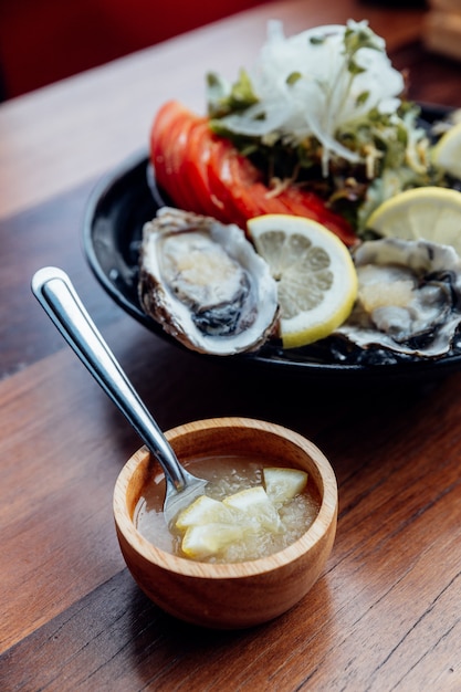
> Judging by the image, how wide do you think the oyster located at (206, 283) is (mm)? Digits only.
53
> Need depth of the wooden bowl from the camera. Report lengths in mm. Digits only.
418
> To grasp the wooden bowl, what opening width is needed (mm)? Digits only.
80
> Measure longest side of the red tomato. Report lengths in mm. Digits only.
115
